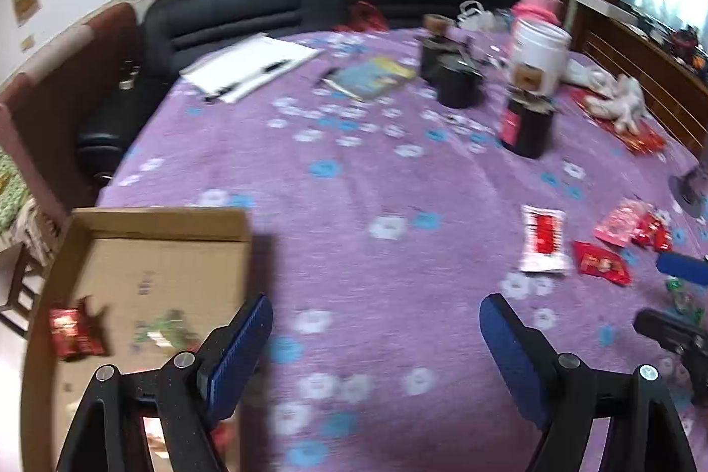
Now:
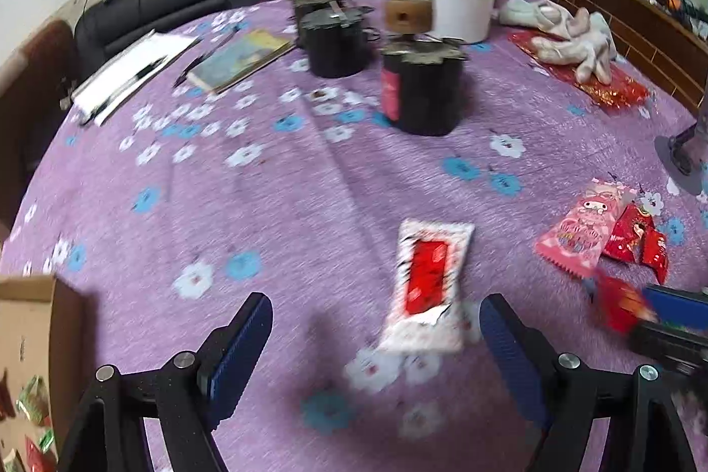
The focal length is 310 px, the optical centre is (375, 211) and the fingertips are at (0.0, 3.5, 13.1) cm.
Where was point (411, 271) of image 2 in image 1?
[535, 229]
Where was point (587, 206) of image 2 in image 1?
[622, 210]
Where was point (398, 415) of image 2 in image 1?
[531, 315]
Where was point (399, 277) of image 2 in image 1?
[528, 231]
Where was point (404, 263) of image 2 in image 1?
[530, 225]
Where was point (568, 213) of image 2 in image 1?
[611, 213]
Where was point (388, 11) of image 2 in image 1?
[517, 74]
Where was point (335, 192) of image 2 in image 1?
[482, 183]
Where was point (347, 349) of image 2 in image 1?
[501, 272]
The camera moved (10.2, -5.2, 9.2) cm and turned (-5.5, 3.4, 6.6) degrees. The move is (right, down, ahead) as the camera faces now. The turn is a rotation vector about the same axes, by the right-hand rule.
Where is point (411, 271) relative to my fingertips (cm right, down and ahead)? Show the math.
In image 1: (535, 229)
Lens distortion: too large to triangulate
Depth by eye: about 14.7 cm
Right of the camera = (x - centre x) * depth / focal length = (411 - 375) * 14.7 / 310 = 1.7 cm
Down from the camera = (y - centre y) * depth / focal length = (271 - 211) * 14.7 / 310 = 2.8 cm
Offset = (right, down, depth) - fingertips = (1.7, 2.8, 14.7) - (0.0, 3.5, 13.1) = (1.7, -0.7, 1.6) cm
Between the fingers? no
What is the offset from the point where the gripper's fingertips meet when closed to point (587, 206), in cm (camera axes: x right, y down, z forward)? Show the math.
In image 1: (622, 210)
Lens distortion: too large to triangulate
Depth by eye: about 16.0 cm
Right of the camera: about 13.2 cm
Down from the camera: about -0.3 cm
Offset = (right, down, depth) - fingertips = (13.2, -0.3, 16.0) - (0.0, 3.5, 13.1) = (13.2, -3.8, 2.9) cm
Between the fingers? no
